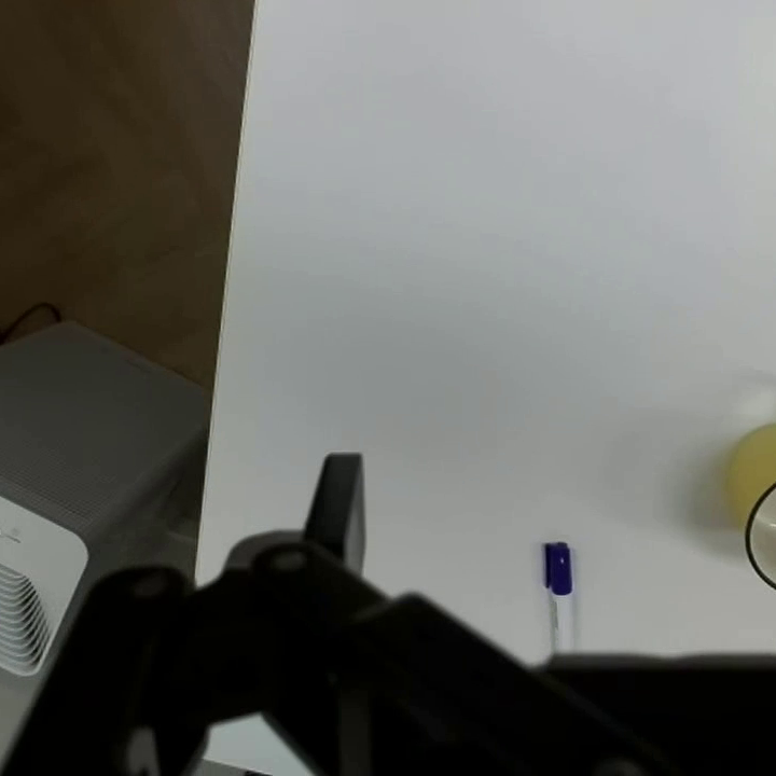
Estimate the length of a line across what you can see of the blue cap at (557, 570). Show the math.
Real size ~ 4.0 cm
Edges: (557, 542), (558, 594)
Apparent size = sqrt((558 - 557)**2 + (594 - 542)**2) = 52 px
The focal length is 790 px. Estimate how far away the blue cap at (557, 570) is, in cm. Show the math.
Distance from the camera = focal length * real size / apparent size = 790 * 4.0 / 52 = 60.8 cm
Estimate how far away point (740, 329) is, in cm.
53.3
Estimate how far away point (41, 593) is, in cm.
95.5
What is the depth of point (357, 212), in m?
0.54
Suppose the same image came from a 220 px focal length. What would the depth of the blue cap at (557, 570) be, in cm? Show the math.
Distance from the camera = focal length * real size / apparent size = 220 * 4.0 / 52 = 16.9 cm
